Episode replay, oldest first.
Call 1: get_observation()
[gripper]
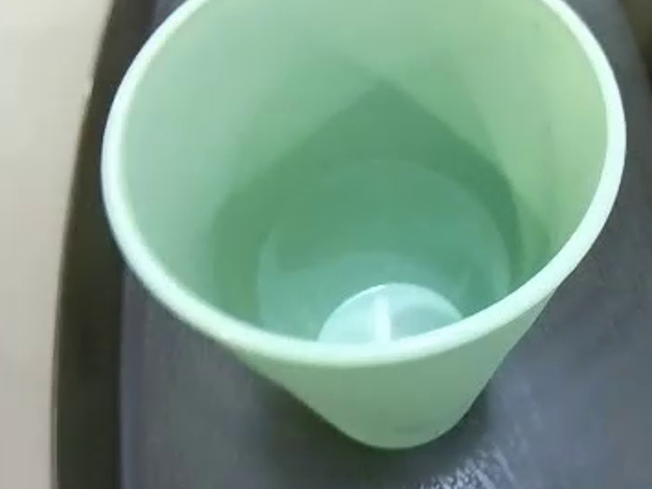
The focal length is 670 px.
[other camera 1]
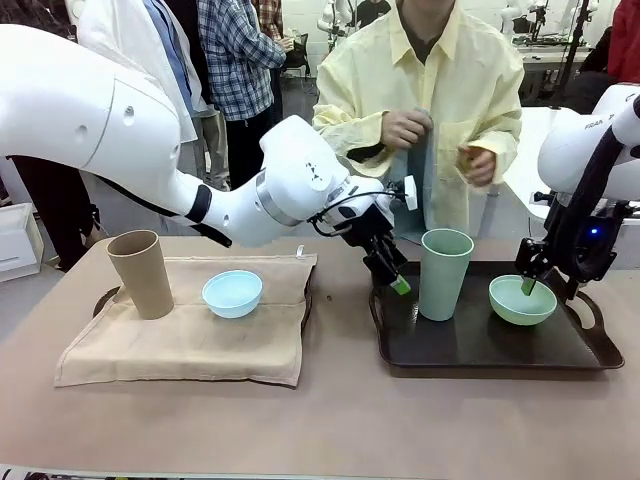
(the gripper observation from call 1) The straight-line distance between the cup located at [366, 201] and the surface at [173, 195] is eight centimetres.
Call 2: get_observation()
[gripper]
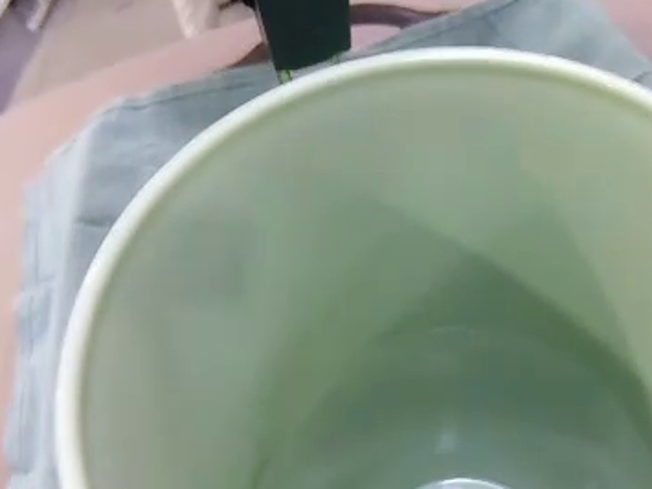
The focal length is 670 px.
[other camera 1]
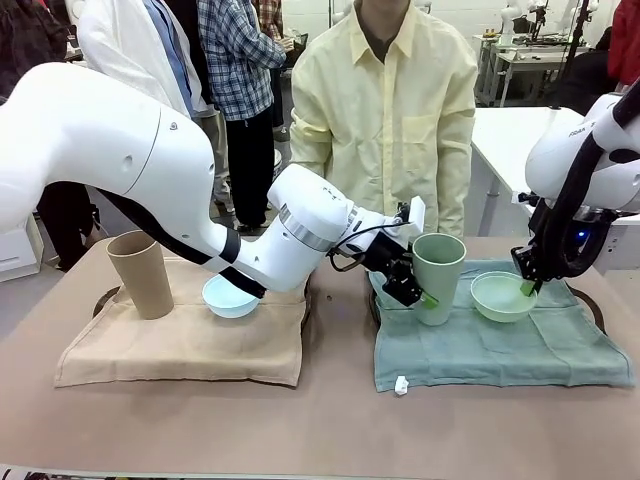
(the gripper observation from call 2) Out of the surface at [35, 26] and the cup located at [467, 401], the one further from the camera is the surface at [35, 26].
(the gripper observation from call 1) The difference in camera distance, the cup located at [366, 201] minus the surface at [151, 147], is eight centimetres.
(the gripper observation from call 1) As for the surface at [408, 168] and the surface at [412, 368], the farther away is the surface at [408, 168].
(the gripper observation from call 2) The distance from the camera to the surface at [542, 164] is eleven centimetres.
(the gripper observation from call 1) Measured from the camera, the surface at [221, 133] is fourteen centimetres away.
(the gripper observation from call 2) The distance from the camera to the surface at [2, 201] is forty centimetres.
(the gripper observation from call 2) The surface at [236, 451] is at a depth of twelve centimetres.
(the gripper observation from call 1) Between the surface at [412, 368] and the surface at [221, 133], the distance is eight centimetres.
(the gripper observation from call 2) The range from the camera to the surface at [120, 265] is ten centimetres.
